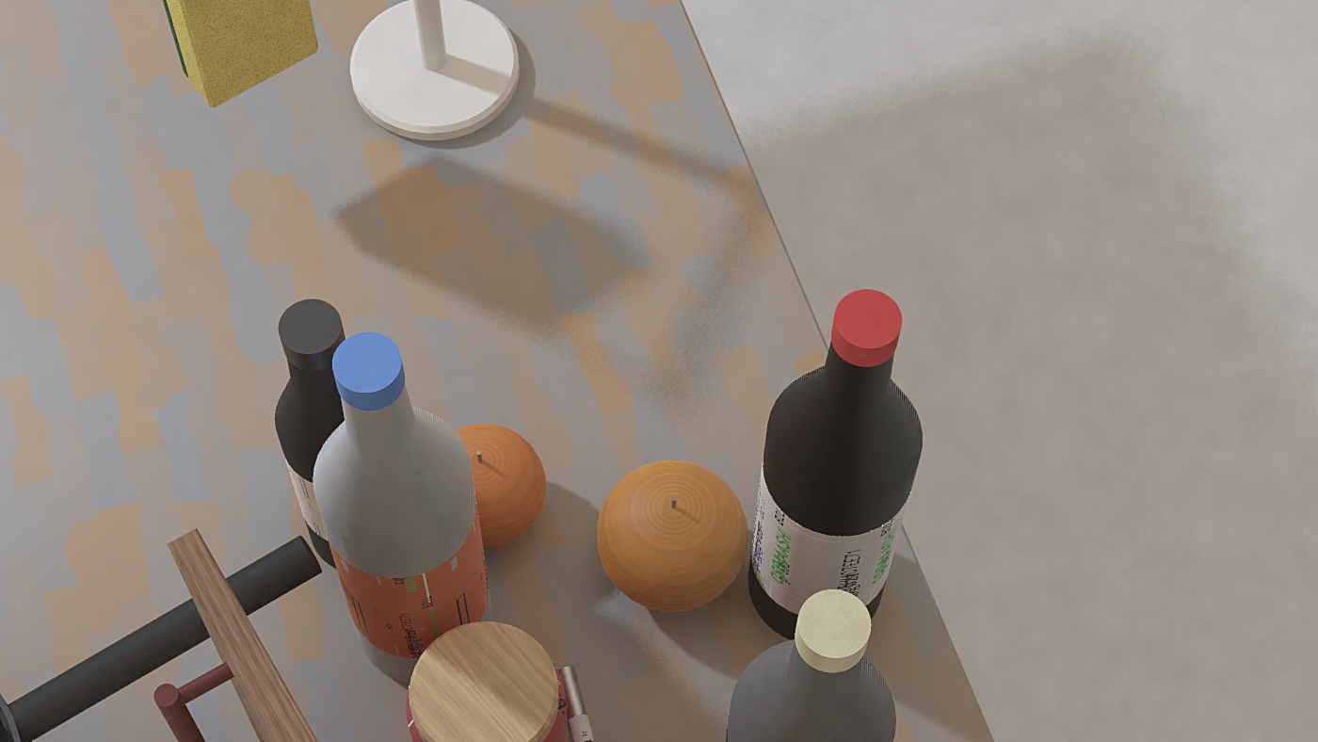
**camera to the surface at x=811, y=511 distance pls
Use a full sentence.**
From where the picture was taken, the surface at x=811, y=511 is about 41.1 inches away.

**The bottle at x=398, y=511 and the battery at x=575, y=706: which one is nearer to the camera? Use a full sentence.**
For the bottle at x=398, y=511 versus the battery at x=575, y=706, closer to the camera is the bottle.

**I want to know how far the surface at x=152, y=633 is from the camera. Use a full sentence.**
Seen from the camera, the surface at x=152, y=633 lies at a depth of 42.3 inches.

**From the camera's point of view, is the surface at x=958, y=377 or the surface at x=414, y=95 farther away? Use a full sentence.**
Depth comparison of the surface at x=414, y=95 and the surface at x=958, y=377: the farther is the surface at x=958, y=377.

